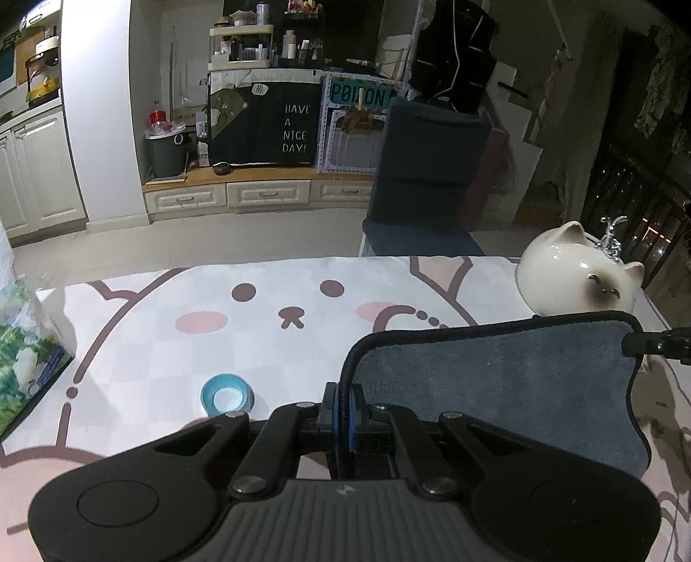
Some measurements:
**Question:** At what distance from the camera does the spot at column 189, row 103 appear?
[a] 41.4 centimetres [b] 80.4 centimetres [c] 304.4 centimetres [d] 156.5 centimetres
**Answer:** d

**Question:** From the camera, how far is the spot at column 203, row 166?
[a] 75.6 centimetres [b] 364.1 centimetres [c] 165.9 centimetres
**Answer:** c

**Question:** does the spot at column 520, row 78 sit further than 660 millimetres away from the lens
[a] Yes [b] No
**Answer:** a

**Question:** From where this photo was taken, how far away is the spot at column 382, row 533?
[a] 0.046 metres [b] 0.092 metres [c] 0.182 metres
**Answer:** a

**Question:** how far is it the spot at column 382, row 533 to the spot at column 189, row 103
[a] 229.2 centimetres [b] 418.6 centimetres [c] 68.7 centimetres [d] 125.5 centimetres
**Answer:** a

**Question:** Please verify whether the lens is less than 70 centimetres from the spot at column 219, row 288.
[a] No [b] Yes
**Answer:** b

